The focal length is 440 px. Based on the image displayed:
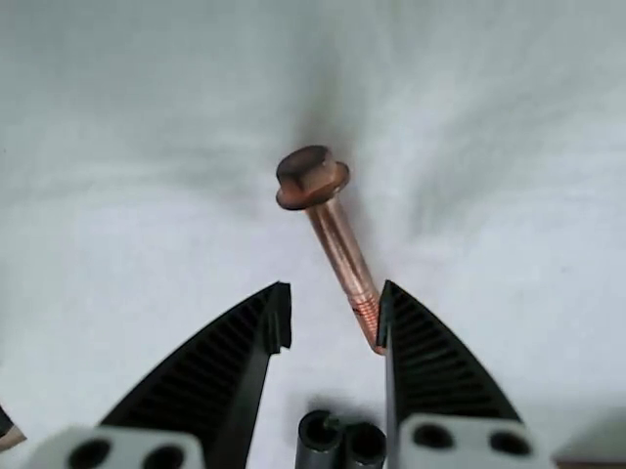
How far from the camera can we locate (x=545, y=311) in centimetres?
13.4

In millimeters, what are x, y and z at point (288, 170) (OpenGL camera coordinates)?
(-7, 17, -117)

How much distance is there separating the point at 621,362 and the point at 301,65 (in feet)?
0.431

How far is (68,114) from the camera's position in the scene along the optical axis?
0.445 ft

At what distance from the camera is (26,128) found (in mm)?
140

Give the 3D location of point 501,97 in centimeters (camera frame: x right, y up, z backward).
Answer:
(4.6, 3.3, -10.8)

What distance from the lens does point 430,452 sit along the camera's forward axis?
0.071m

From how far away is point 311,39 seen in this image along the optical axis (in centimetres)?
11.2

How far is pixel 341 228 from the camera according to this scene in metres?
0.127

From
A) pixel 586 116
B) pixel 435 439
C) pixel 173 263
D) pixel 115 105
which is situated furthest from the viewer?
pixel 173 263

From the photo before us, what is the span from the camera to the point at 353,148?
12.3cm

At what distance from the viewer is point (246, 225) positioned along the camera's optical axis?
0.466 ft

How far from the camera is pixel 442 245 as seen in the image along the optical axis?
0.429 ft

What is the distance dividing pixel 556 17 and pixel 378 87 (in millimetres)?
42

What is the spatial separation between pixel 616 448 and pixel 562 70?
0.444ft

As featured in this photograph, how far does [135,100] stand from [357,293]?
0.088 meters

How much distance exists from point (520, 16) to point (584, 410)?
0.420 ft

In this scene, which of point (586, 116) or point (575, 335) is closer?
point (586, 116)

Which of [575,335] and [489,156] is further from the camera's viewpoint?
[575,335]

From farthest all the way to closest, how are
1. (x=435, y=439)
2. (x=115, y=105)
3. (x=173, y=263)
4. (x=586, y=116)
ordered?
(x=173, y=263) > (x=115, y=105) > (x=586, y=116) > (x=435, y=439)

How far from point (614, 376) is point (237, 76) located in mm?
148

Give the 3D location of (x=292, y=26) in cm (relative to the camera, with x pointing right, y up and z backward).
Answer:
(-0.5, 5.2, -11.2)
